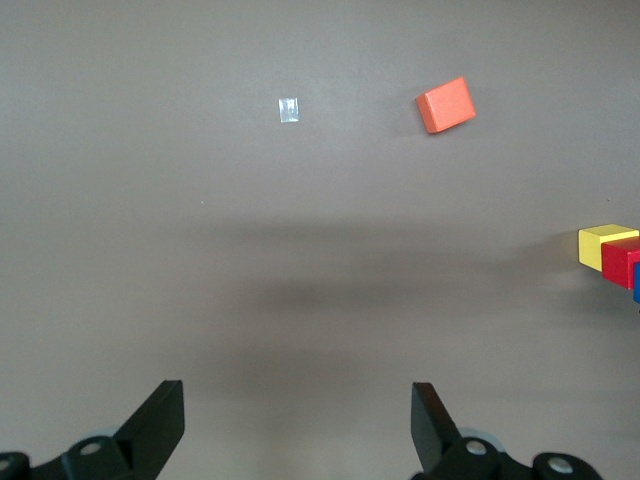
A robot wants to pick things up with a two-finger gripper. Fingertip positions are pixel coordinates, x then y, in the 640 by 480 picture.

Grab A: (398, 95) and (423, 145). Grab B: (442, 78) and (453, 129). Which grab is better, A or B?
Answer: B

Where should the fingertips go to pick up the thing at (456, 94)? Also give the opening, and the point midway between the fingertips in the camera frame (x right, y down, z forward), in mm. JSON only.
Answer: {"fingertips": [[432, 79], [452, 133]], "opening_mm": 71, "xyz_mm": [150, -173, 486]}

